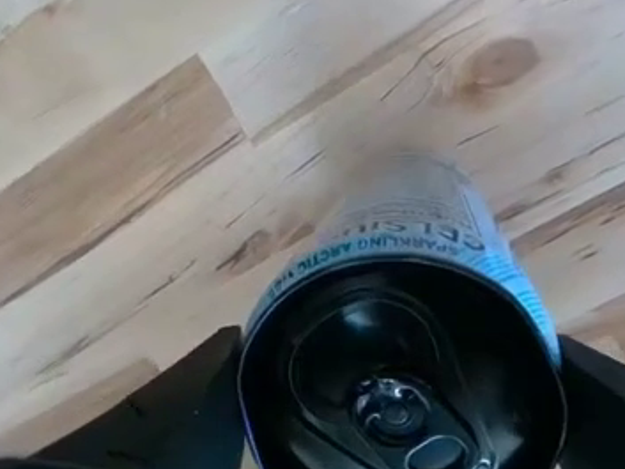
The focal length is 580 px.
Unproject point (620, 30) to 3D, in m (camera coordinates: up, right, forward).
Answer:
(0.077, 0.116, 0.210)

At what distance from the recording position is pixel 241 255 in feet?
0.852

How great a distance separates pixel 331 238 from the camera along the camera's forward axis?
0.325 ft

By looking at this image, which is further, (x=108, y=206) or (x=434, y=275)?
(x=108, y=206)

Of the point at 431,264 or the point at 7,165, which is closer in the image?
the point at 431,264

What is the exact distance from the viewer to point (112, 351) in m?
0.284

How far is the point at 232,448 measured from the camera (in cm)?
9.4

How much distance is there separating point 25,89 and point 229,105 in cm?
9.0

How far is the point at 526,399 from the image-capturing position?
89 millimetres

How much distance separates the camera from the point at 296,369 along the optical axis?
95mm

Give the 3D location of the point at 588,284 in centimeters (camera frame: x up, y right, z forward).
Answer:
(-2.1, 11.8, 23.5)

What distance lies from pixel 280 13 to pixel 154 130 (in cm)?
7.2

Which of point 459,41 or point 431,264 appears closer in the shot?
point 431,264

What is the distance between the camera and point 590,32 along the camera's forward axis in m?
0.212

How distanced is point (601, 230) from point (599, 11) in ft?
0.280

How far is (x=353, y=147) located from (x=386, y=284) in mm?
155

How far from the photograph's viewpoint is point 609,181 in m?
0.224

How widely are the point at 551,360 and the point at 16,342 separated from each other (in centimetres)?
27.5

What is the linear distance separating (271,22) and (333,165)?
0.062 metres

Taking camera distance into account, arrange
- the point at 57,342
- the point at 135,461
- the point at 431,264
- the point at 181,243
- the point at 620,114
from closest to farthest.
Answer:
the point at 135,461
the point at 431,264
the point at 620,114
the point at 181,243
the point at 57,342

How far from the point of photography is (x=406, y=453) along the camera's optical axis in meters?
0.092

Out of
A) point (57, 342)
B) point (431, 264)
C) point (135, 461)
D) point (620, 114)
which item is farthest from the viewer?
point (57, 342)

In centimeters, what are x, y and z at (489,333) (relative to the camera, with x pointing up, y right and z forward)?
(-1.6, 2.8, 8.9)
